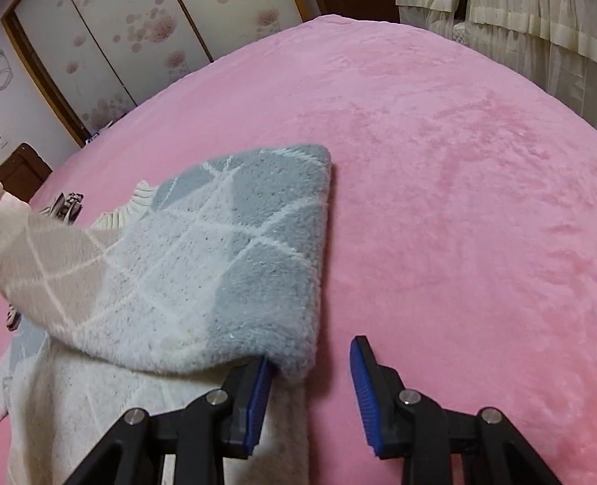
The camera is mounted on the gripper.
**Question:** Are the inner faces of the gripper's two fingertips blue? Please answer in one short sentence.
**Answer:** Yes, the inner faces of both fingertips are blue.

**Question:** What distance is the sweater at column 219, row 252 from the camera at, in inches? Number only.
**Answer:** 6.6

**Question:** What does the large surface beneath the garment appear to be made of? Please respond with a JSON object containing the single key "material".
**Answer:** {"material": "plush fabric"}

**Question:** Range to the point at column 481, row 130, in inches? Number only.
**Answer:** 7.0

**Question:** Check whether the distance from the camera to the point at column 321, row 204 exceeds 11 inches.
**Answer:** No.

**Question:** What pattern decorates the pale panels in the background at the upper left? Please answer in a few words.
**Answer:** A pinkish floral design

